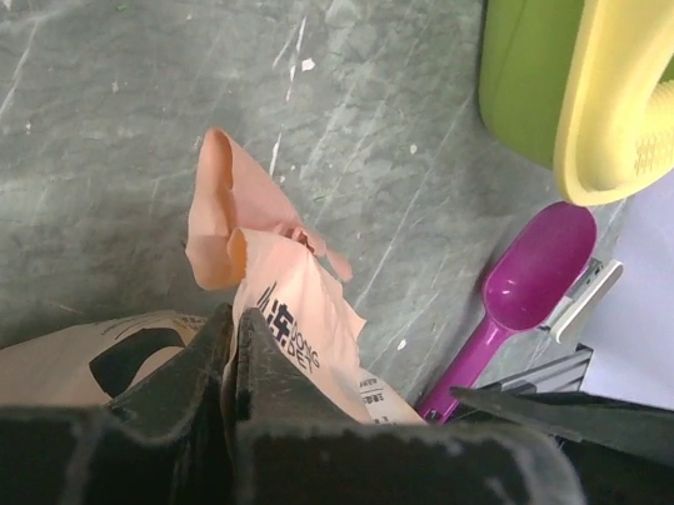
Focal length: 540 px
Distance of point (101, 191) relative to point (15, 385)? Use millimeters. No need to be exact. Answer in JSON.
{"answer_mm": 86}
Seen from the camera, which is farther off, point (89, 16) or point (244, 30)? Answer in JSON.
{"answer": "point (244, 30)"}
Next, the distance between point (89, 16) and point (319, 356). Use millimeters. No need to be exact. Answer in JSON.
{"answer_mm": 153}
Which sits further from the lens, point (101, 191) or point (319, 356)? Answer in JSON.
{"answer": "point (101, 191)"}
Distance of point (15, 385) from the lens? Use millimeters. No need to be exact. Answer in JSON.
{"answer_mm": 197}
